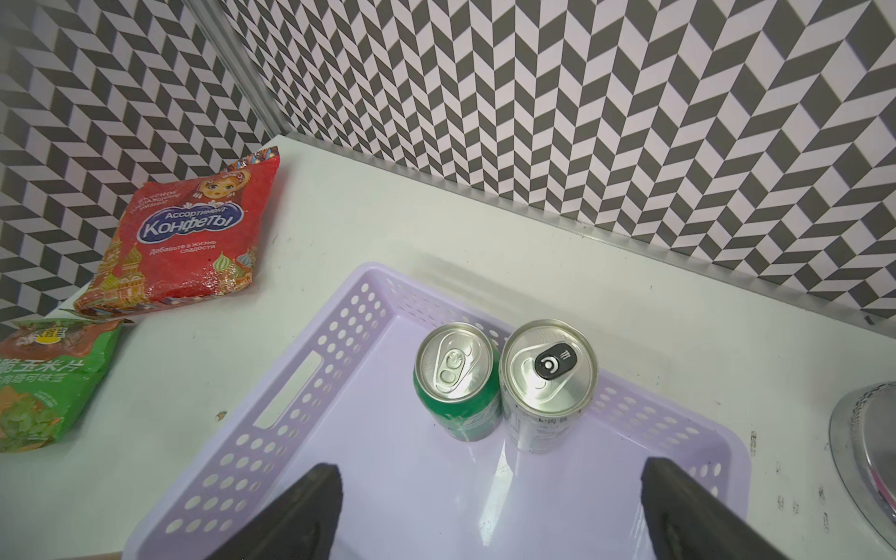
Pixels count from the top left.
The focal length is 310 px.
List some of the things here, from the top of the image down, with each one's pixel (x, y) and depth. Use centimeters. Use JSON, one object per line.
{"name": "red candy bag", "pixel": [191, 241], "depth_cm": 40.1}
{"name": "round silver metal container", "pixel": [455, 361], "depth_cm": 21.5}
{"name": "silver can", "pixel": [549, 370], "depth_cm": 18.1}
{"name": "green can", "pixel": [456, 374], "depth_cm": 21.1}
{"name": "purple plastic basket", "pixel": [342, 394], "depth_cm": 32.5}

